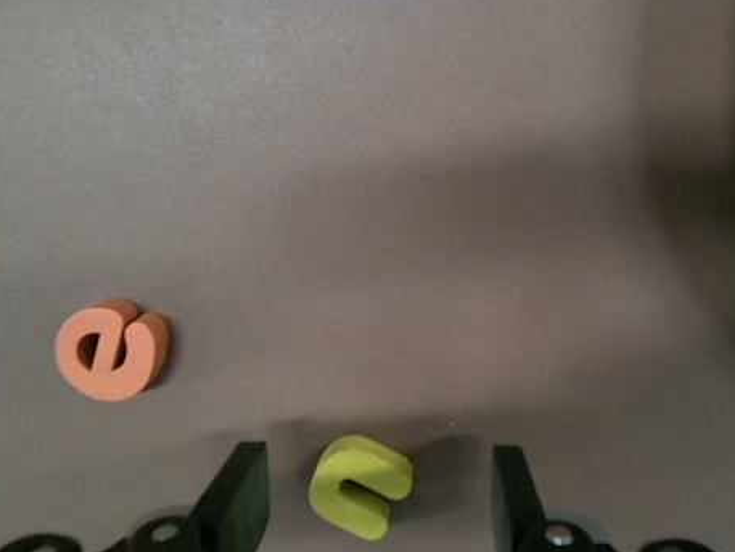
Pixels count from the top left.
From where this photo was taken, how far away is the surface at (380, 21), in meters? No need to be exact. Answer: Around 0.14 m.
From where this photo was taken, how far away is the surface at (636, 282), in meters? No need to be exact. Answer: Around 0.15 m.
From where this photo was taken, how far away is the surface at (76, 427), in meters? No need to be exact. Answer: Around 0.18 m.
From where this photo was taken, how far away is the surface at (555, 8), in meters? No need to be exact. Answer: Around 0.14 m.
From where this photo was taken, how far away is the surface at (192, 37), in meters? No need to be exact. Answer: Around 0.15 m.
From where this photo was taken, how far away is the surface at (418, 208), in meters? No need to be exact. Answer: Around 0.15 m.
